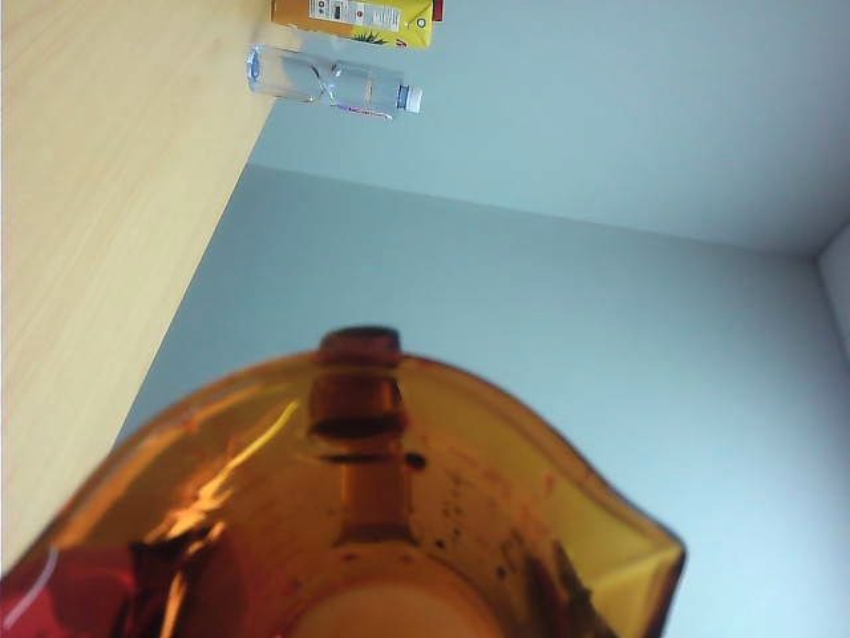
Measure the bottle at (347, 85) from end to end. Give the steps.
Real span ≈ 23.4 cm
Edges: (247, 66), (420, 100)
Apparent span = √((420 - 247)² + (100 - 66)²) = 176 px
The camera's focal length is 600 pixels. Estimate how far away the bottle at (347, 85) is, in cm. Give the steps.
Distance from the camera = focal length × real span / apparent span = 600 × 23.4 / 176 = 79.8 cm
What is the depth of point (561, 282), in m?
2.374
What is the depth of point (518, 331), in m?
2.204
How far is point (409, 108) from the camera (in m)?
0.808
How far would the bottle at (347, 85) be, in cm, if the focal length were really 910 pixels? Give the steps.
Distance from the camera = focal length × real span / apparent span = 910 × 23.4 / 176 = 121.0 cm
